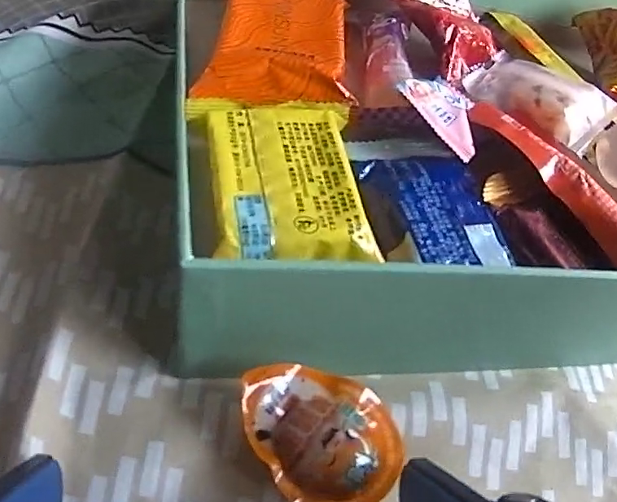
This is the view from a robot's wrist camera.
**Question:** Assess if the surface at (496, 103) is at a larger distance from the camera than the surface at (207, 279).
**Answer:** yes

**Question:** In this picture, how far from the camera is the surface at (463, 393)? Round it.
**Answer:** 8 inches

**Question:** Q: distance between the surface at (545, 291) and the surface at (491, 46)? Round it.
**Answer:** 8 inches

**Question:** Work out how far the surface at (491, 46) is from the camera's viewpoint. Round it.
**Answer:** 12 inches

